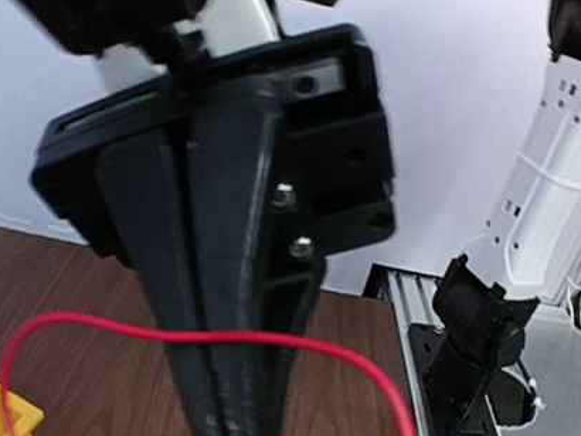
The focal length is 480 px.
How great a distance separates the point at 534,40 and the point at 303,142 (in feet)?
1.648

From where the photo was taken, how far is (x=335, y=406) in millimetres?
415

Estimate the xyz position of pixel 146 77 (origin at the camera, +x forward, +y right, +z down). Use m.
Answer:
(0.127, -0.041, -0.040)

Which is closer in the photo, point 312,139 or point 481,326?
point 312,139

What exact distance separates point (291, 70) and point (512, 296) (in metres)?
0.305

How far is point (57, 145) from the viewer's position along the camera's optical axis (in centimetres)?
11.7

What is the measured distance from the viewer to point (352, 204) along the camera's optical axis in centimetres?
14.2

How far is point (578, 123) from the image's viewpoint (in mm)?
292

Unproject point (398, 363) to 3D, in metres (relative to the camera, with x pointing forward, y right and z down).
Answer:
(0.484, 0.115, 0.155)

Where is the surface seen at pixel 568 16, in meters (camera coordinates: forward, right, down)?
(0.285, 0.199, -0.150)

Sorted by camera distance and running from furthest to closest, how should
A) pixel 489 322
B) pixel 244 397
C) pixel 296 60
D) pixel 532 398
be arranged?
pixel 532 398
pixel 489 322
pixel 296 60
pixel 244 397

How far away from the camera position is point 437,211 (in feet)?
1.982

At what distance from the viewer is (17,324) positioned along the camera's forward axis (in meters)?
0.425

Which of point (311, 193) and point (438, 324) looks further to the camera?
point (438, 324)

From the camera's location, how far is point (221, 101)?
10.6cm

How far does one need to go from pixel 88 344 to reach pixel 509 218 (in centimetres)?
39.5

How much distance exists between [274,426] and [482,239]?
32.2 centimetres

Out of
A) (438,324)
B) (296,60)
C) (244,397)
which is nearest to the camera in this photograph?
(244,397)

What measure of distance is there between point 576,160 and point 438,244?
33.1 centimetres

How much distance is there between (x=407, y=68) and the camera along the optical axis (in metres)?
0.519

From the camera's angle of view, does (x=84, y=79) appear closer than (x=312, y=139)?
No

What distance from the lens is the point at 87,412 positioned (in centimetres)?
35.6

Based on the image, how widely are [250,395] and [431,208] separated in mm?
553
